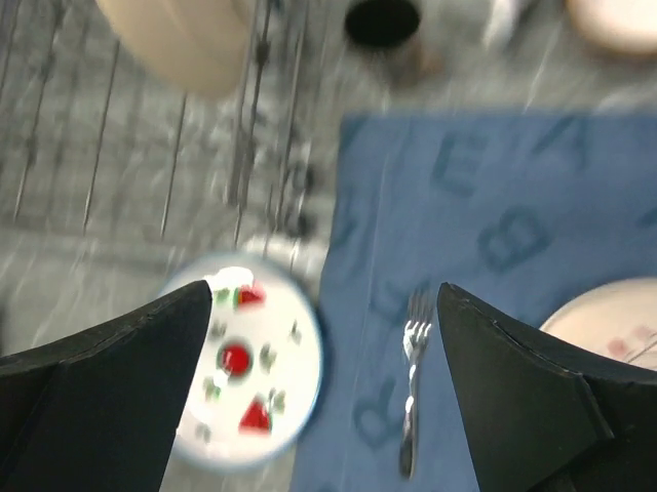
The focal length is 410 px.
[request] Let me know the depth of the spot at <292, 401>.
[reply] ~38.2cm
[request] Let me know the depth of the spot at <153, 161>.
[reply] ~48.3cm
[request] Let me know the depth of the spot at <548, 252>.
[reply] ~34.2cm
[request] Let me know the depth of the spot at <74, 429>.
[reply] ~7.5cm
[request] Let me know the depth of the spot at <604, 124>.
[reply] ~34.8cm
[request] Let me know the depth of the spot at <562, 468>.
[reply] ~7.0cm
